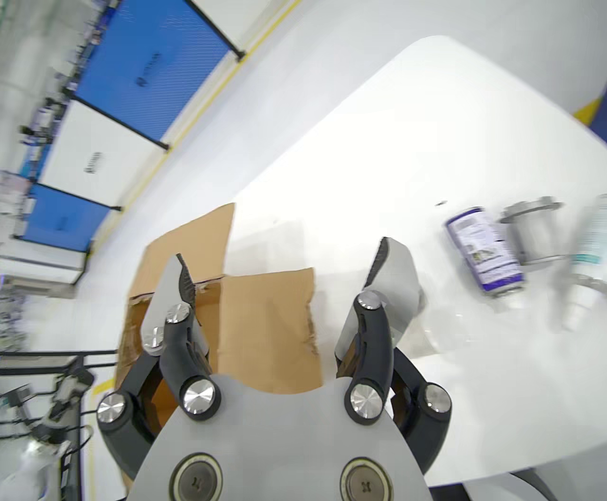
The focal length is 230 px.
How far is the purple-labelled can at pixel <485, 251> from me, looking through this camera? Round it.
0.23 m
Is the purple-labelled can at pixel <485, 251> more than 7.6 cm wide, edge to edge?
No
